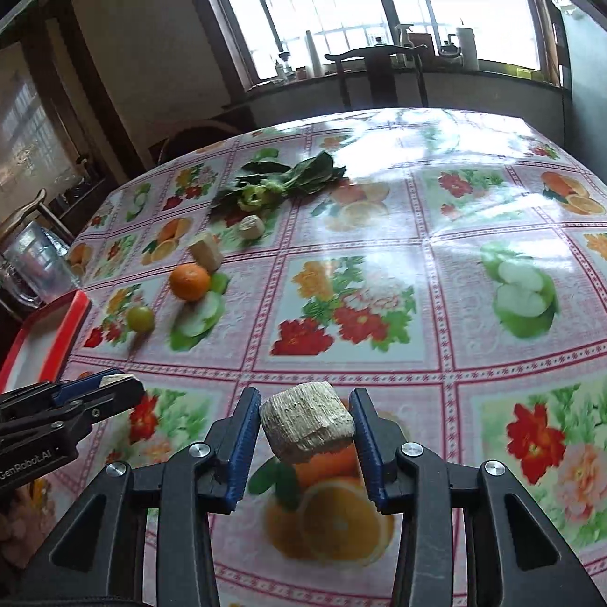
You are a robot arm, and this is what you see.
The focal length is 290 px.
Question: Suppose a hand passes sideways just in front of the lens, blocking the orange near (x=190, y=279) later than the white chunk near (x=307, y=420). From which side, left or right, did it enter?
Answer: right

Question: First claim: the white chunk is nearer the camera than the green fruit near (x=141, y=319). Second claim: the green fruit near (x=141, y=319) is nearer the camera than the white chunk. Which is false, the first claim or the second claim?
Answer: the second claim

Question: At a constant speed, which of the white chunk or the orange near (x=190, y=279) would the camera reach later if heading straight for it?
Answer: the orange

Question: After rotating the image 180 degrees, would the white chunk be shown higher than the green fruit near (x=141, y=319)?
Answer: yes

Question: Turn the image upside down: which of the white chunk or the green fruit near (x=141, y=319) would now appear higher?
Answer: the white chunk

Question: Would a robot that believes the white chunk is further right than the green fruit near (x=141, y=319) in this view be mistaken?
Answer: no

